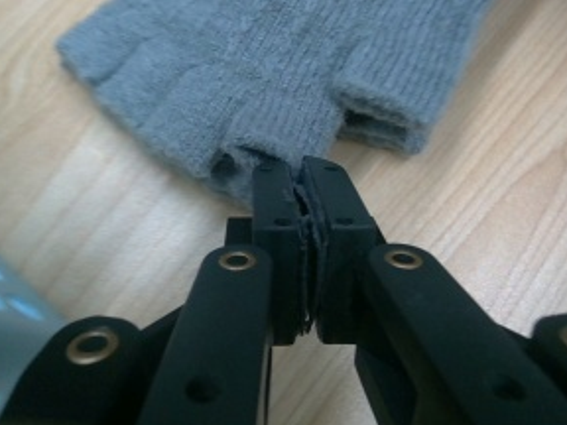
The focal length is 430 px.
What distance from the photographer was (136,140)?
0.444 ft

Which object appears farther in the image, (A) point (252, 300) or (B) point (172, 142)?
(B) point (172, 142)

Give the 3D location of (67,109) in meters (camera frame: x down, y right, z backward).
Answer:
(-0.035, -0.073, -0.140)

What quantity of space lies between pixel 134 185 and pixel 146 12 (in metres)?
0.062

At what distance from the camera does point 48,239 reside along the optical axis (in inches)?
4.90

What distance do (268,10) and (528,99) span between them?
8.9 centimetres

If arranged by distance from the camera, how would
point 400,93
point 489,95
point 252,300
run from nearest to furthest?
1. point 252,300
2. point 400,93
3. point 489,95

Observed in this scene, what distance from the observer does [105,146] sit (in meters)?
0.135

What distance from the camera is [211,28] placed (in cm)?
13.8

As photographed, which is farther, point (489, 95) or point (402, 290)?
point (489, 95)

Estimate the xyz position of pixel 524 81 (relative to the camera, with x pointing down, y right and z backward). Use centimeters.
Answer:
(-4.3, 8.0, -14.3)

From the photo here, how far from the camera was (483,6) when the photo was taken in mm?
125

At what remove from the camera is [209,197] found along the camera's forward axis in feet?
0.424

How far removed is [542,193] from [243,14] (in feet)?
0.355

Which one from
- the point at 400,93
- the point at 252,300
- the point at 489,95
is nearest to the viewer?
the point at 252,300

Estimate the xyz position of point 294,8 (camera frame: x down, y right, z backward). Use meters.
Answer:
(-0.065, 0.003, -0.135)

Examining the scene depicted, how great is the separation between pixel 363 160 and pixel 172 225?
0.202ft

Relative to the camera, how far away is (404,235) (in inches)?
4.94

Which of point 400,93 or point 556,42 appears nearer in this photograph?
point 400,93

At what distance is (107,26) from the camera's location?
0.466ft

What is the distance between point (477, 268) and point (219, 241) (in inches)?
2.90

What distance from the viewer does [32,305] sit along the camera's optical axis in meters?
0.103

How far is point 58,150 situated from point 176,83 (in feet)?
0.145
